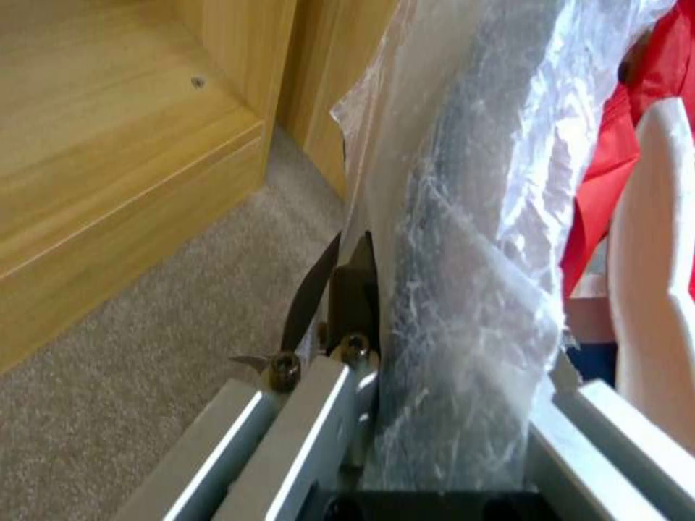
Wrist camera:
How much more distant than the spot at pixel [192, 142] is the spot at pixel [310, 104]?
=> It's 13.8 cm deeper.
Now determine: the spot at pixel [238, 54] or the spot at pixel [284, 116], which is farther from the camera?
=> The spot at pixel [284, 116].
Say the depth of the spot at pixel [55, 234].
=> Approximately 27.8 cm.
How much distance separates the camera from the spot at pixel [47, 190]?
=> Estimated at 29.1 cm.
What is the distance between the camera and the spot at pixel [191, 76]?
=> Depth: 40.3 cm.
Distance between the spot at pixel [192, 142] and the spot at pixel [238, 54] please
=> Around 10.0 cm, point to point.
